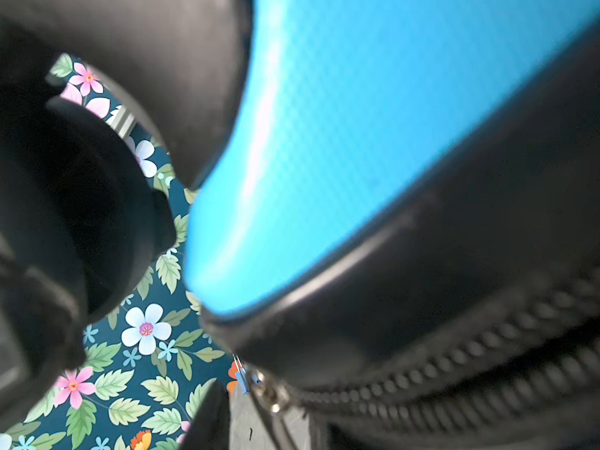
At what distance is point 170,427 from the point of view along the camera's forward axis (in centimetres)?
66.6

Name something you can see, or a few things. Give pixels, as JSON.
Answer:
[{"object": "black zipper", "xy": [527, 353]}]

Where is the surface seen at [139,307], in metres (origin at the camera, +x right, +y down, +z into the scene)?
(-0.301, 0.143, 0.644)

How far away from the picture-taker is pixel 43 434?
1.965 ft

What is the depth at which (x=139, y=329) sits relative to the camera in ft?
2.114

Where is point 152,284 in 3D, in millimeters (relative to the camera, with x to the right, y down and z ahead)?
(-280, 105, 651)

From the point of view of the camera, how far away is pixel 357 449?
0.071 metres

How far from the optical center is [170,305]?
66.2 cm

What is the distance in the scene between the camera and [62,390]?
0.605 m

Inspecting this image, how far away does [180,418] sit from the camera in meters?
0.672

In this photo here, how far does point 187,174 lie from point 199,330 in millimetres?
680

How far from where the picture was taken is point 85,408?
618 millimetres
